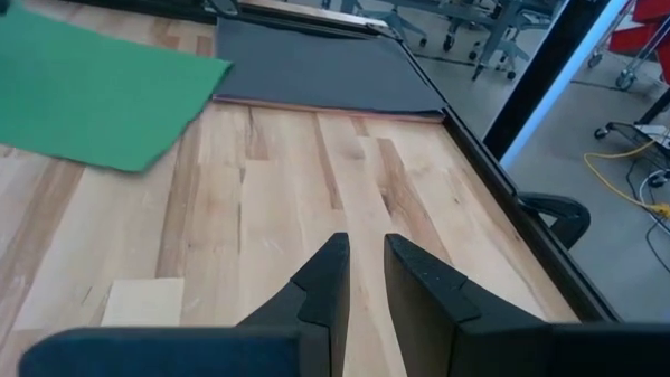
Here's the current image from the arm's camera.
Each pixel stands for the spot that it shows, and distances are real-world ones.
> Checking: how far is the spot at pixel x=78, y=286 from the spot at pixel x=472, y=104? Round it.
Roughly 270 cm
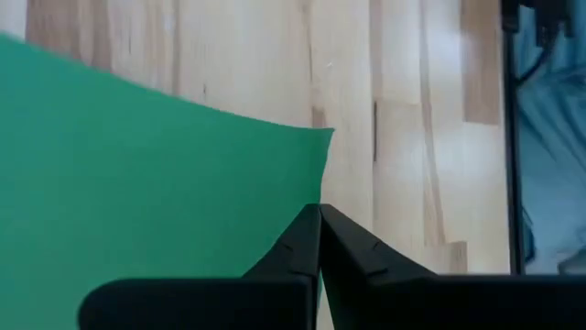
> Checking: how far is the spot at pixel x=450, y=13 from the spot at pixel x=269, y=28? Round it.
Roughly 15 cm
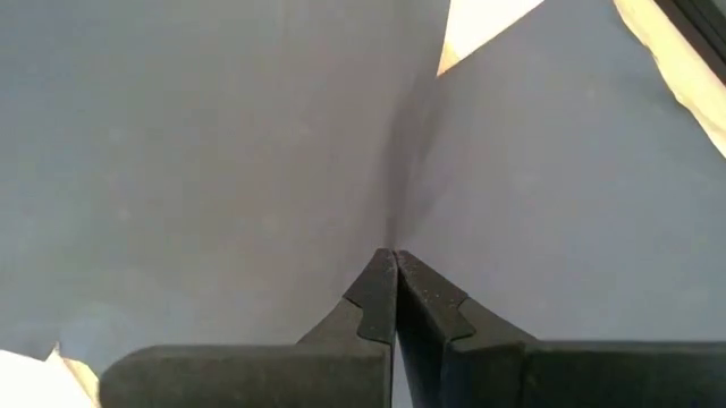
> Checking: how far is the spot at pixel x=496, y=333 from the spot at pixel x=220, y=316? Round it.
Roughly 14 cm
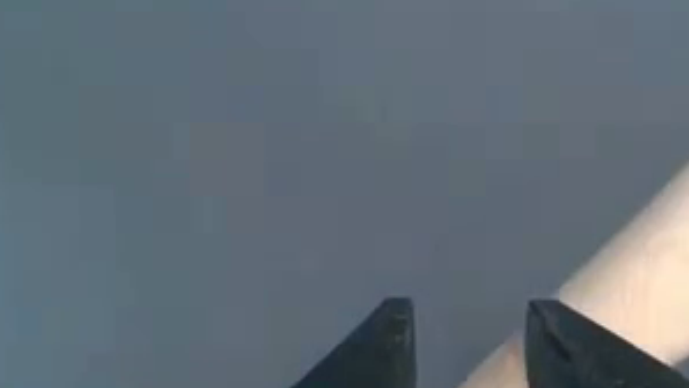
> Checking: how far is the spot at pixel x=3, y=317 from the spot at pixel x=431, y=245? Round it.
Roughly 9 cm
